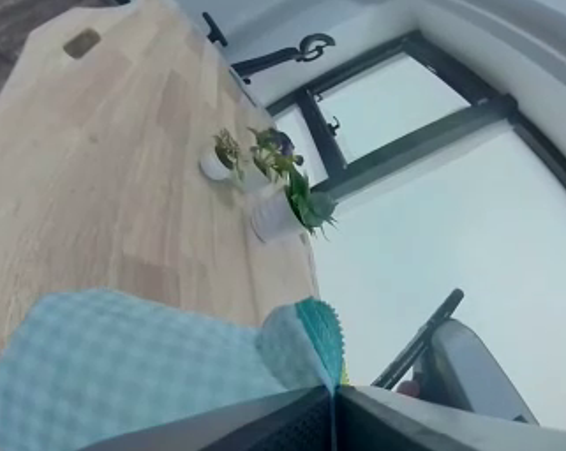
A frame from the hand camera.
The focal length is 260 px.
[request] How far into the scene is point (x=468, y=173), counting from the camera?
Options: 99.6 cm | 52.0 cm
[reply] 99.6 cm
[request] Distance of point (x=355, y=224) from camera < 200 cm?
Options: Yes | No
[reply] Yes
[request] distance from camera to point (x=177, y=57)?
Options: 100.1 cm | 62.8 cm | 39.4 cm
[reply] 62.8 cm
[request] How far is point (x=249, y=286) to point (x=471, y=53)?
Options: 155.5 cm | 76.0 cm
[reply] 155.5 cm
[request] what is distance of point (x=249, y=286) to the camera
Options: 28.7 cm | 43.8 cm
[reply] 43.8 cm
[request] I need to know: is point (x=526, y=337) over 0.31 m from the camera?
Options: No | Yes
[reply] Yes
